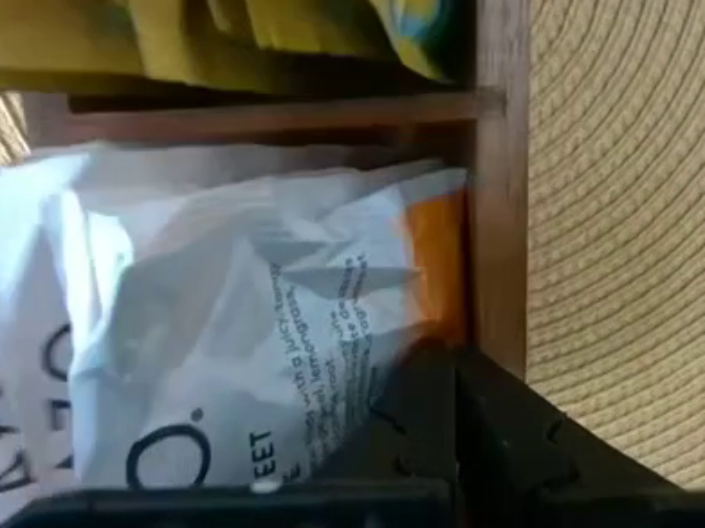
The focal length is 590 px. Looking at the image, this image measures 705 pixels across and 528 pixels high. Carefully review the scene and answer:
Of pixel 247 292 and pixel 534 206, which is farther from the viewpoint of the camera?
pixel 534 206

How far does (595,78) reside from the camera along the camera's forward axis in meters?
0.134

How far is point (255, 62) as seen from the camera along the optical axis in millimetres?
74

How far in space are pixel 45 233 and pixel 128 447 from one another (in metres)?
0.029

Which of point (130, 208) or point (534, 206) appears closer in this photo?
point (130, 208)

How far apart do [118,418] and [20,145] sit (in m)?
0.100

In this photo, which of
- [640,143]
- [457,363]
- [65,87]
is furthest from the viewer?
[640,143]

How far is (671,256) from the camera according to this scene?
0.476 feet

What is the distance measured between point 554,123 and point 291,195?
8.2 centimetres

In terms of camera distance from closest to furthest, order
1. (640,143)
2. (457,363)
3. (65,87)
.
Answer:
(65,87) → (457,363) → (640,143)

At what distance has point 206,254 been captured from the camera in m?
0.076

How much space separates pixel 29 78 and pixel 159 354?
0.034 metres

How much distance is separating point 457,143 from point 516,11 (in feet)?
0.075

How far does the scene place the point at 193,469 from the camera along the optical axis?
0.077 metres

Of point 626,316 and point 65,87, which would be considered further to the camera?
point 626,316

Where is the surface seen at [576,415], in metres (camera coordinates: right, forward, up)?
(0.063, 0.160, -0.043)

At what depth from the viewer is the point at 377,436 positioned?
69 mm

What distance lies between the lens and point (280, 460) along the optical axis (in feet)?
0.271

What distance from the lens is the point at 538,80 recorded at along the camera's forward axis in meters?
0.134

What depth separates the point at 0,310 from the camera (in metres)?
0.075

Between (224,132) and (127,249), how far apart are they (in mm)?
28

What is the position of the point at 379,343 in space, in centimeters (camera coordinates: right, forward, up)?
(0.4, 9.1, -1.2)

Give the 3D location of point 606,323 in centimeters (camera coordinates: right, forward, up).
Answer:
(6.8, 15.1, -1.6)
